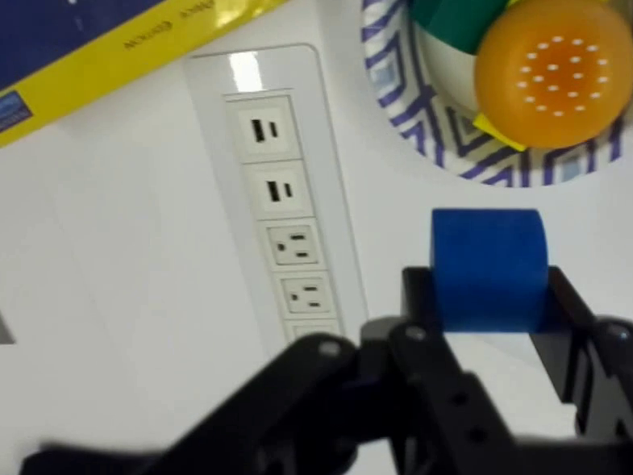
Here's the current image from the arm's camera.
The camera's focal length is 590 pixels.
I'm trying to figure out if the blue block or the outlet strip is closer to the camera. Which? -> blue block
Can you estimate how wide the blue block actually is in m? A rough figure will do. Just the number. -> 0.03
